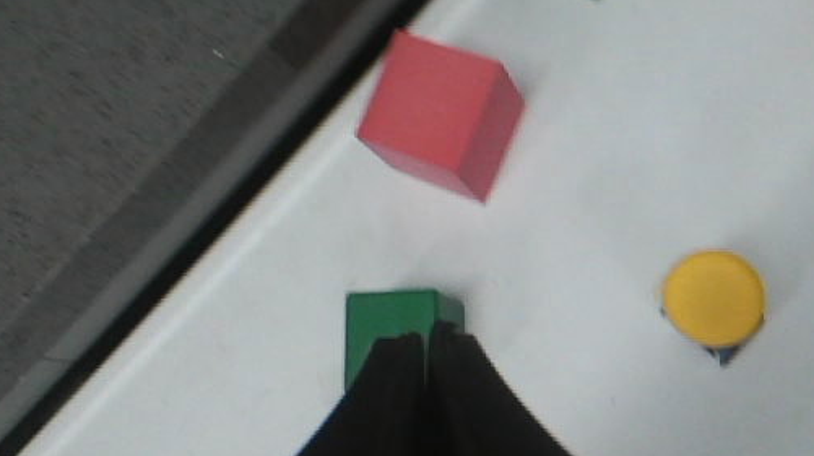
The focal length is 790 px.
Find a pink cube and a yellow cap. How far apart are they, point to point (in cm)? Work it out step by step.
Pink cube: at (444, 111), depth ≈ 39.1 cm
Yellow cap: at (715, 299), depth ≈ 31.6 cm
Difference in the image plane ≈ 13.4 cm
Depth difference = 39.1 - 31.6 = 7.5 cm
Distance = √(difference in the image plane² + depth difference²) = √(13.4² + 7.5²) = 15.4 cm
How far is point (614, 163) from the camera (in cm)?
41.9
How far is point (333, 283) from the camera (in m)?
0.454
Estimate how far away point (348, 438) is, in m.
0.088
